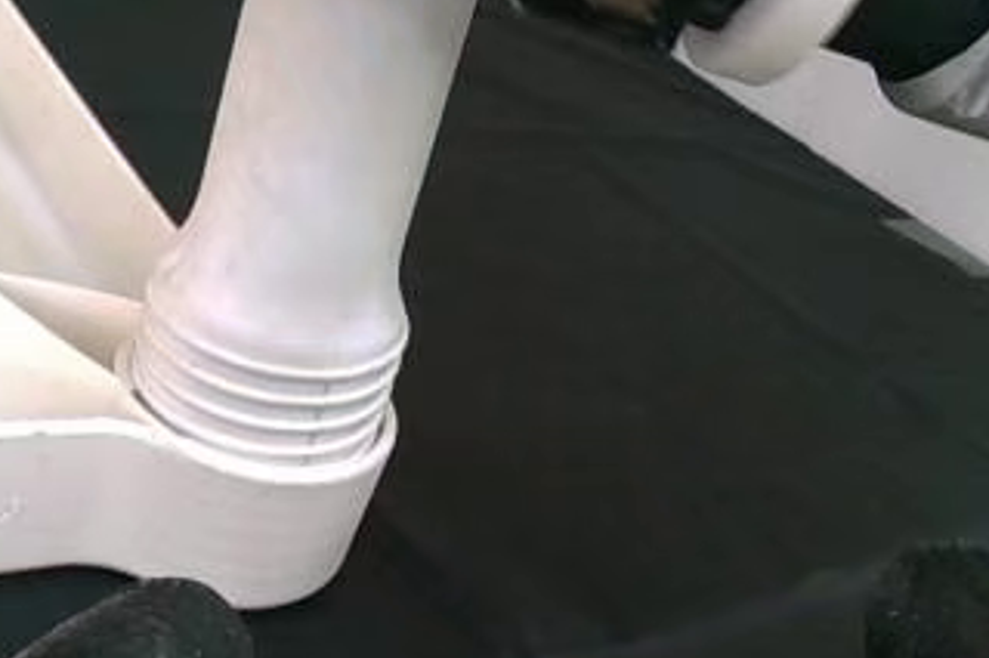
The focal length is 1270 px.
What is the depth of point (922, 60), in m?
0.19
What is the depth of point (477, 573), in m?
0.29
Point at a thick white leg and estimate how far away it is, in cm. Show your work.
Location: (270, 347)
Endpoints: (213, 145), (414, 195)
Size in the image = sqrt((414 - 213)**2 + (195 - 145)**2) = 207 px
Actual size ~ 3.8 cm
Depth = focal length * actual size / size in the image = 1270 * 3.8 / 207 = 23.3 cm
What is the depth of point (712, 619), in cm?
31.2
